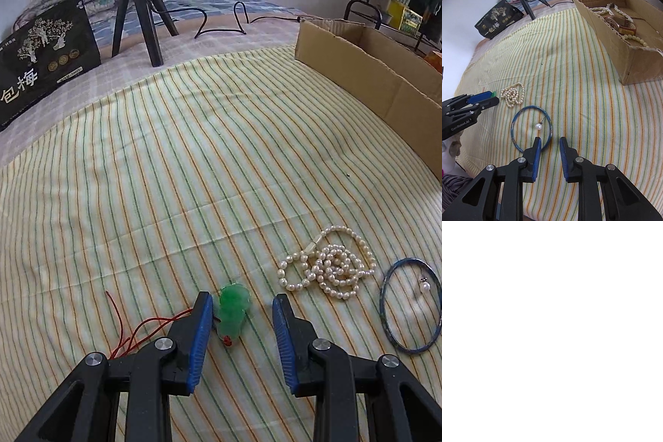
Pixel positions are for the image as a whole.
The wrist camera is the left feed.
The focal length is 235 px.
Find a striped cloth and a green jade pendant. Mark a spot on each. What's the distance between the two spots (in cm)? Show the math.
Striped cloth: at (164, 171), depth ≈ 15.6 cm
Green jade pendant: at (234, 309), depth ≈ 12.2 cm
Difference in the image plane ≈ 10.0 cm
Depth difference = 15.6 − 12.2 = 3.4 cm
Total distance = √(difference in the image plane² + depth difference²) = √(10.0² + 3.4²) = 10.6 cm
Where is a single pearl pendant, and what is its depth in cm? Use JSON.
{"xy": [424, 287], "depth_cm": 13.0}
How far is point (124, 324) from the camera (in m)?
0.116
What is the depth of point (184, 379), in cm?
6.5
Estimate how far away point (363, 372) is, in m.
0.065
